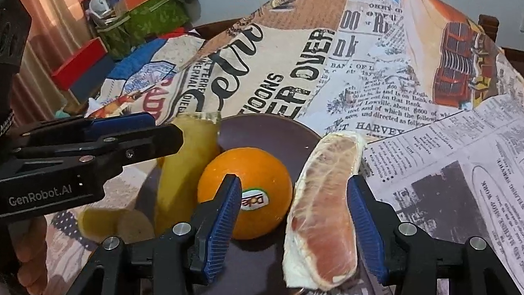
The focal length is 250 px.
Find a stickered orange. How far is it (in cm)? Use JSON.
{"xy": [267, 185], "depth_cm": 14.8}
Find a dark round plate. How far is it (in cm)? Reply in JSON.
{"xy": [251, 287], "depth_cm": 14.3}
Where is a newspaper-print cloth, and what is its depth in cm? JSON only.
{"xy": [374, 58], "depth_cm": 34.6}
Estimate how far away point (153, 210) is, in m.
0.198
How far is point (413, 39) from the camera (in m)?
0.357
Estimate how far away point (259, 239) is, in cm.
17.5
